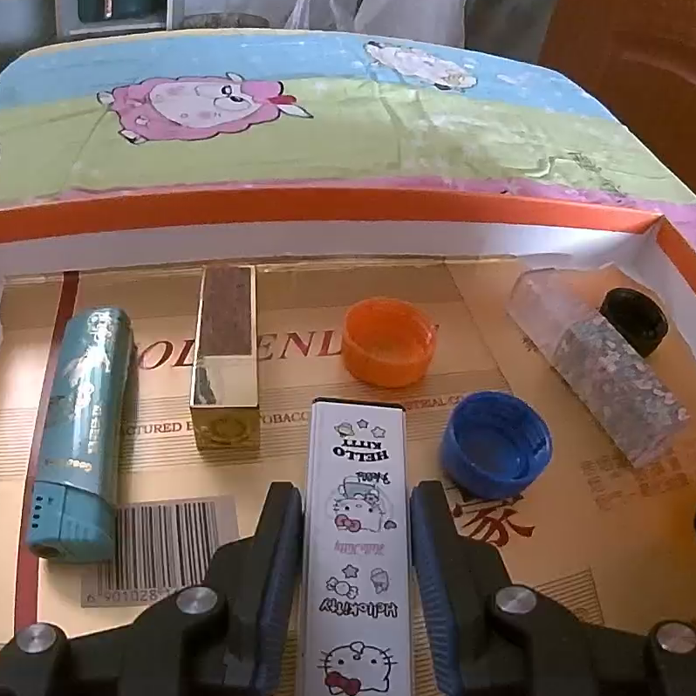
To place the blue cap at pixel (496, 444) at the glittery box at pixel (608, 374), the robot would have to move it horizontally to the right in the image.
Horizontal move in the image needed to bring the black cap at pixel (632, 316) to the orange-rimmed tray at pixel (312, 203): left.
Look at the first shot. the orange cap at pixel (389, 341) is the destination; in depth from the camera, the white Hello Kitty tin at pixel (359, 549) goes farther
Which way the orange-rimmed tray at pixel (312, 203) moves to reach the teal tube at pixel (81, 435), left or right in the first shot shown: left.
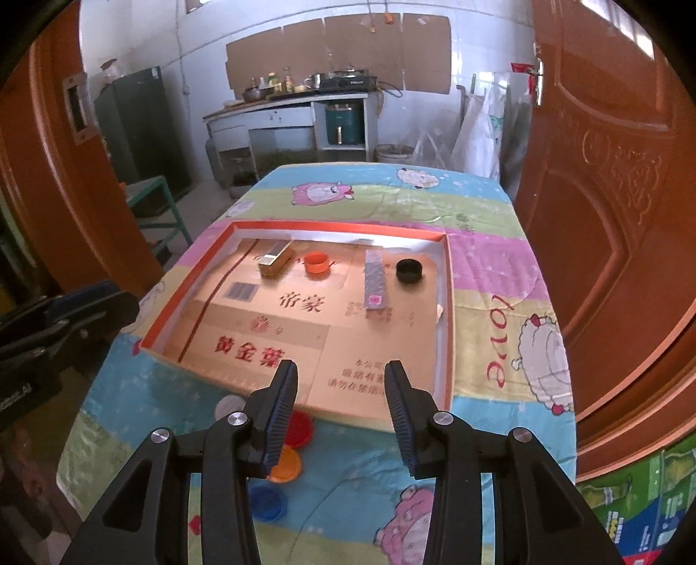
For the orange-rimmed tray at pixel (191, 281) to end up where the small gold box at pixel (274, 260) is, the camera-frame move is 10.9 cm to the right, 2.3 cm up and 1.1 cm forward.
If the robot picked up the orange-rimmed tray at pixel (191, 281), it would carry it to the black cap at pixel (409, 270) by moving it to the right in the frame.
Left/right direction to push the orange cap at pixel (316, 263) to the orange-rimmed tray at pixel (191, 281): left.
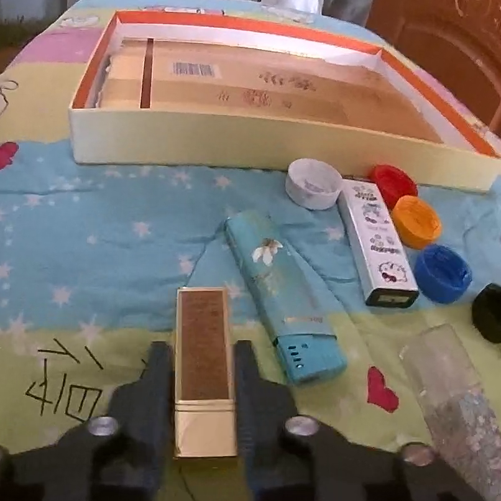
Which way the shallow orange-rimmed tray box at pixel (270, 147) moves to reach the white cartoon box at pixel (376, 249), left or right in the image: right.
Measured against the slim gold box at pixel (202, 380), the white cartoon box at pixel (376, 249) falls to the right in the image.
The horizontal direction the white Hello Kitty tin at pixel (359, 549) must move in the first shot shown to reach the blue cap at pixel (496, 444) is right.
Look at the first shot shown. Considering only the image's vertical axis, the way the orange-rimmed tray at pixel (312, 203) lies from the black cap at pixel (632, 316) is up.
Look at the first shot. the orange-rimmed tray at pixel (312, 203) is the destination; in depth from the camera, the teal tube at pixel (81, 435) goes farther
